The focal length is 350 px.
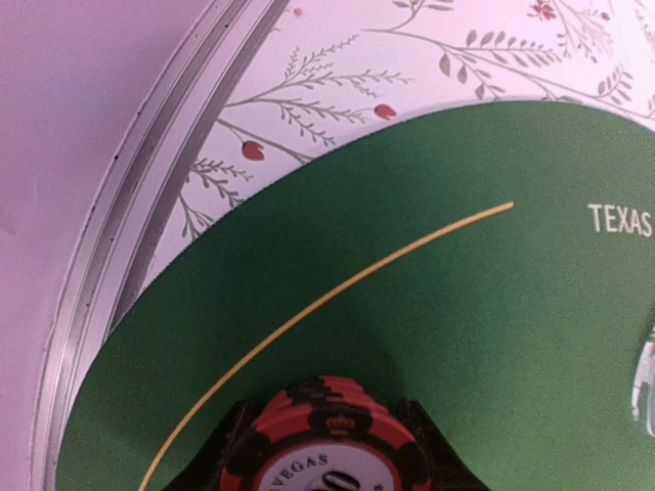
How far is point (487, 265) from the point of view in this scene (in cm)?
10.1

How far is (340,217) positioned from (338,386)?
0.047 m

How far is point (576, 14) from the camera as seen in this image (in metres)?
0.117

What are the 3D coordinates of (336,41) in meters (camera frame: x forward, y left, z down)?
(0.110, -0.004, -0.071)

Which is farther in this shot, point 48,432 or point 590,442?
point 48,432

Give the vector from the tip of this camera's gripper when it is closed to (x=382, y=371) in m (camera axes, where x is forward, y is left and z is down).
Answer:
(0.003, -0.017, -0.013)

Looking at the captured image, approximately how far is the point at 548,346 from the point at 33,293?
0.702 feet

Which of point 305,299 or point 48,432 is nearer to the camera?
point 305,299

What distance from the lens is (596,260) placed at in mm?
102

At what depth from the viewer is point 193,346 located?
0.096 m

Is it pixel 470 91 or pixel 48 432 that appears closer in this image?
pixel 470 91

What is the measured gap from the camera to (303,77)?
10.8cm

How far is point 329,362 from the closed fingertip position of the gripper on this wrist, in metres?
0.017

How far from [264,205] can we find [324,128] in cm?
3.1

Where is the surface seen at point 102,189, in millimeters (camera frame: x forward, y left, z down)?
(149, 111, -26)

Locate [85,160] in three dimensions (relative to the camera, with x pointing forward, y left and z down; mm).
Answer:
(131, 110, -37)

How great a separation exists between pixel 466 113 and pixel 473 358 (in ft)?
0.264

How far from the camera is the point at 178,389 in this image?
9.5cm

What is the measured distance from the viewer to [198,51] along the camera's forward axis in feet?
0.509

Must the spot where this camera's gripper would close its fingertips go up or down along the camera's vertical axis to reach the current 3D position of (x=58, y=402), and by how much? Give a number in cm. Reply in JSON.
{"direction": "down", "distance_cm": 3.7}

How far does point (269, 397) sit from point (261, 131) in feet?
0.268

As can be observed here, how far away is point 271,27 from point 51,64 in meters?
0.084

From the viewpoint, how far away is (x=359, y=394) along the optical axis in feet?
0.244

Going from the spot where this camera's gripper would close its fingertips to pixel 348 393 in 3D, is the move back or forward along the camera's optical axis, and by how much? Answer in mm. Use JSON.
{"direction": "back", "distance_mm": 21}

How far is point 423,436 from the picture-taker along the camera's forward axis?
7.1 centimetres
